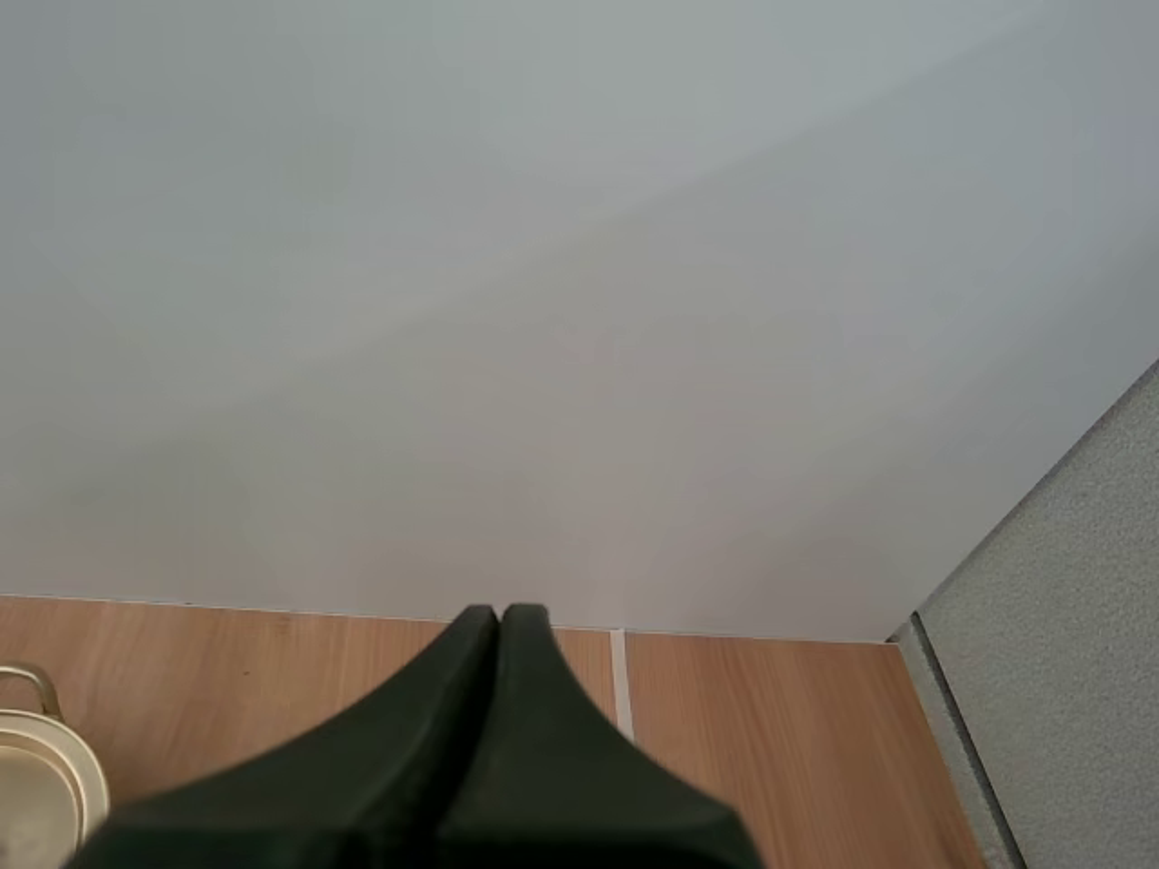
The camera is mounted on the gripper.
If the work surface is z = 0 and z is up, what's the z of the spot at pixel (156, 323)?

About 28.7 centimetres.

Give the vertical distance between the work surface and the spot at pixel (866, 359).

About 31.4 centimetres.

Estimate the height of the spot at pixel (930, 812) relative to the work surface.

About 0.0 centimetres.

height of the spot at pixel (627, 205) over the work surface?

About 38.6 centimetres.

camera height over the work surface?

About 53.7 centimetres.

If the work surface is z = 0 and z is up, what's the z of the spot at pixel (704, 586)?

About 7.5 centimetres.

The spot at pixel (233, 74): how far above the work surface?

About 41.9 centimetres.

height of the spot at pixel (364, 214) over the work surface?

About 36.5 centimetres.

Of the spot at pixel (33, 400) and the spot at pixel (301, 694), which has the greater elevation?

The spot at pixel (33, 400).

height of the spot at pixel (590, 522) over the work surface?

About 14.7 centimetres.

